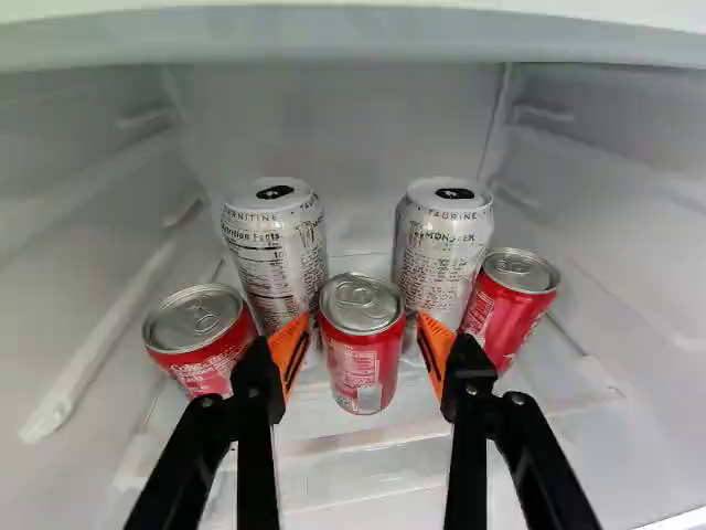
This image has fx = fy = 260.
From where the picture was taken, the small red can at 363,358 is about 16 cm away.
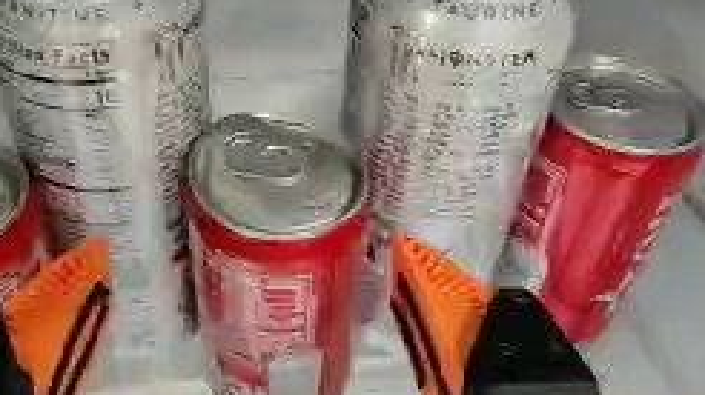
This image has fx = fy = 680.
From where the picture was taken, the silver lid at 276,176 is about 20 cm away.
